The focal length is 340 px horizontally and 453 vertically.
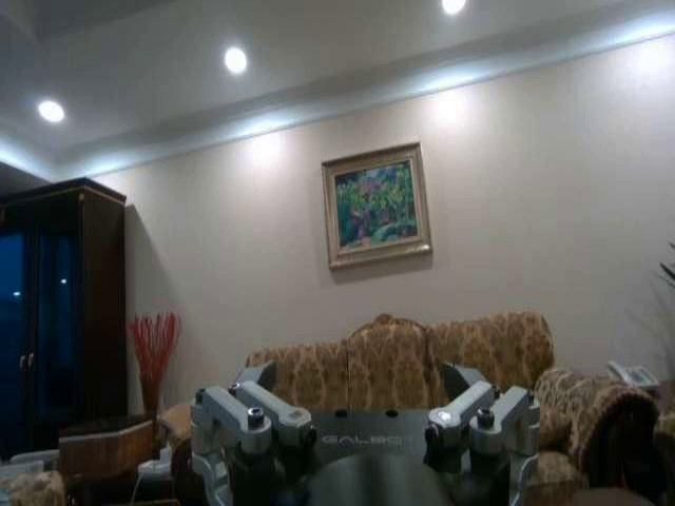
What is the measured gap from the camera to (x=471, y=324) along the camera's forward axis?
2.229 meters

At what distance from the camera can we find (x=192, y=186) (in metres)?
2.995

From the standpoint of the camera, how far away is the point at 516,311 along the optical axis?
2.450 metres

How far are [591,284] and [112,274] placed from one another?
3.694 meters

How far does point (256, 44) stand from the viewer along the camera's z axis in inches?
95.51

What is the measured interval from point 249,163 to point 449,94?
169.9 centimetres

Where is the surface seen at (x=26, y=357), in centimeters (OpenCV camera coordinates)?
(-237.7, 56.7, 258.8)

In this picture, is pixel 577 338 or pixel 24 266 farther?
pixel 24 266

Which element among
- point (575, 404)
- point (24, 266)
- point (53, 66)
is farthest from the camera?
point (24, 266)

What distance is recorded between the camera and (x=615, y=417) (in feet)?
4.791

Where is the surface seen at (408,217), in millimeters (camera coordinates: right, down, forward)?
(527, -236, 2648)

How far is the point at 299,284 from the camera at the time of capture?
2.731 meters

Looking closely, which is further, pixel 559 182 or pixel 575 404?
pixel 559 182

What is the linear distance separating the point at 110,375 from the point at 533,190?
3.451 metres

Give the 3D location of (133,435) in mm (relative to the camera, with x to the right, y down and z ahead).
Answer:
(-1252, 806, 2062)

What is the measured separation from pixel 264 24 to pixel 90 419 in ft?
8.132

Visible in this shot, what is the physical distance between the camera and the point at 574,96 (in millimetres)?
2554

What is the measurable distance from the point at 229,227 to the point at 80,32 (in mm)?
1340

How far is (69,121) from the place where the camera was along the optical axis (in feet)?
9.424

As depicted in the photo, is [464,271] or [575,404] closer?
[575,404]

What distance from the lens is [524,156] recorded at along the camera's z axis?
2564mm

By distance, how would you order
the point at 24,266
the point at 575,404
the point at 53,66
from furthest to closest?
the point at 24,266, the point at 53,66, the point at 575,404

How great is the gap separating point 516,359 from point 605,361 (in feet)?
2.526
